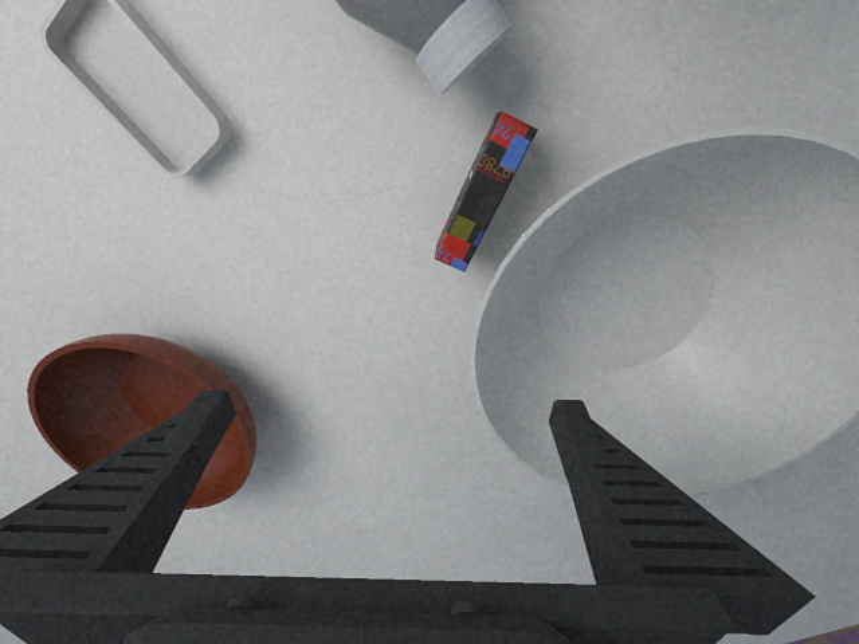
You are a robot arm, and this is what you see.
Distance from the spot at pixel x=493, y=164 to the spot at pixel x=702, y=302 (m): 0.127
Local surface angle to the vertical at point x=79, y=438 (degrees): 21
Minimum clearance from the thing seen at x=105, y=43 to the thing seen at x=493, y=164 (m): 0.100
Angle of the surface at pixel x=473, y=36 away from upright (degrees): 82
